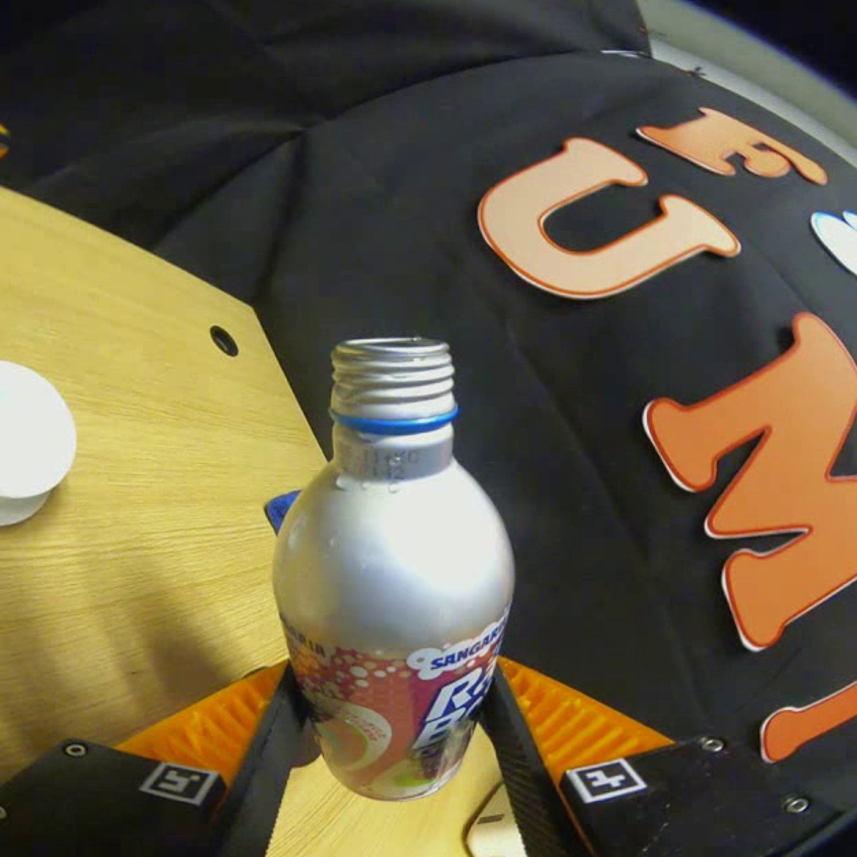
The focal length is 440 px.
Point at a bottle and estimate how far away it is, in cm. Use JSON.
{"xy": [393, 552], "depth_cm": 8.8}
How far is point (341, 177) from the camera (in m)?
0.650
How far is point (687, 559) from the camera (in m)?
0.408
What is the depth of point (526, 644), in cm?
50.6
